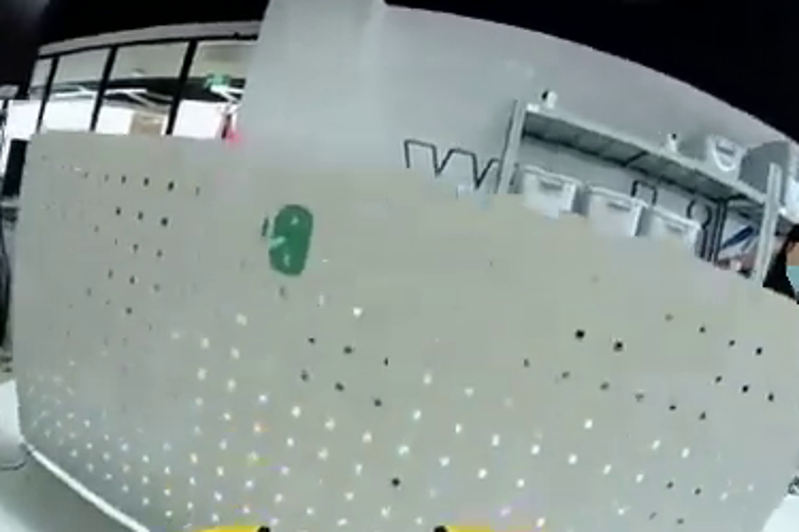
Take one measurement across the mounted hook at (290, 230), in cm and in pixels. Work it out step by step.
Actual size: about 4.3 cm
Endpoints: (290, 205), (290, 275)
Size in pixels = 275 - 205 = 70 px
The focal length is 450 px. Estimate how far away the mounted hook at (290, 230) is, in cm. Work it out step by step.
Depth = focal length * actual size / size in pixels = 450 * 4.3 / 70 = 27.6 cm
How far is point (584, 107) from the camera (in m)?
2.193
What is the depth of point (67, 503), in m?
0.375
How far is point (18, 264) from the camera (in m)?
0.375
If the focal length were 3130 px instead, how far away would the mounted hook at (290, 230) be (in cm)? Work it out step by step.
Depth = focal length * actual size / size in pixels = 3130 * 4.3 / 70 = 192.3 cm
